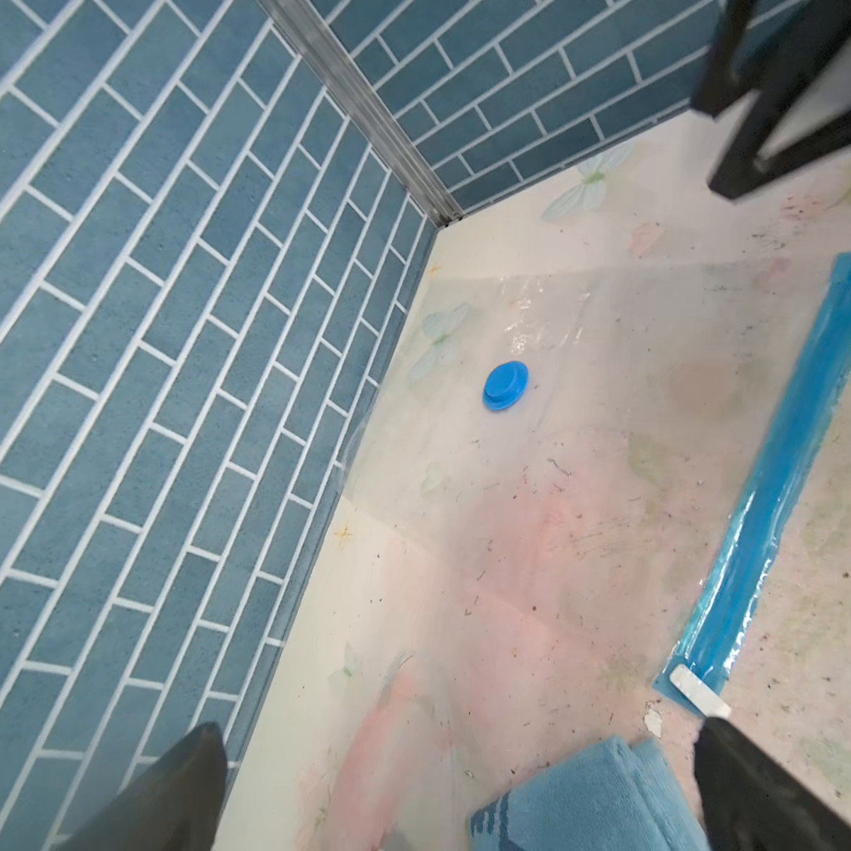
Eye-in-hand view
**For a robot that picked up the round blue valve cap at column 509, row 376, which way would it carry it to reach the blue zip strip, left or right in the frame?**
right

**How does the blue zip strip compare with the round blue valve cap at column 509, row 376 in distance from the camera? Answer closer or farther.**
closer

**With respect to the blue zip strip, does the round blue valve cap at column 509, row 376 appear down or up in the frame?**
up

